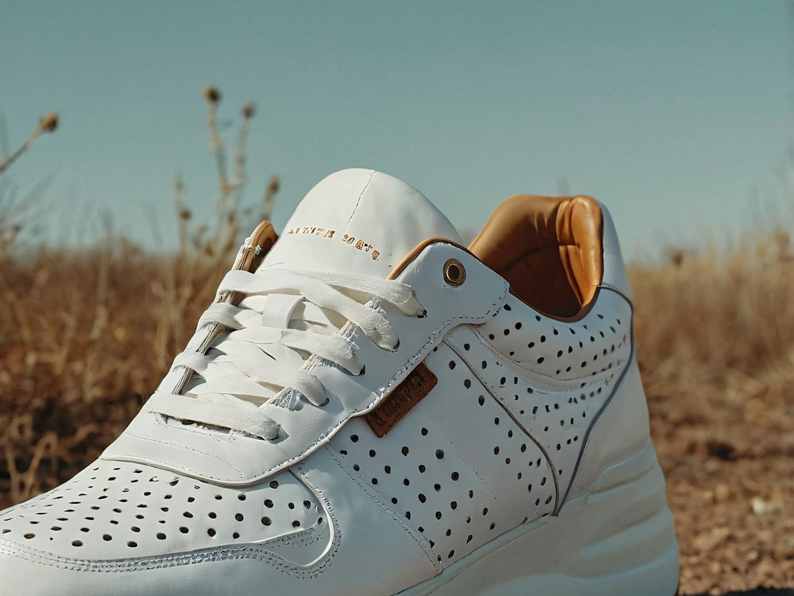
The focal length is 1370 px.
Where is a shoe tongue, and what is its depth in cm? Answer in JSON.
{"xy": [357, 225], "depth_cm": 52.0}
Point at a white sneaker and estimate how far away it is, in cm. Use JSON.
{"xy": [340, 482], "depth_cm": 48.0}
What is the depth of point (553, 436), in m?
0.534
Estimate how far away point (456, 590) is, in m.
0.503
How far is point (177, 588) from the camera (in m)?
0.447
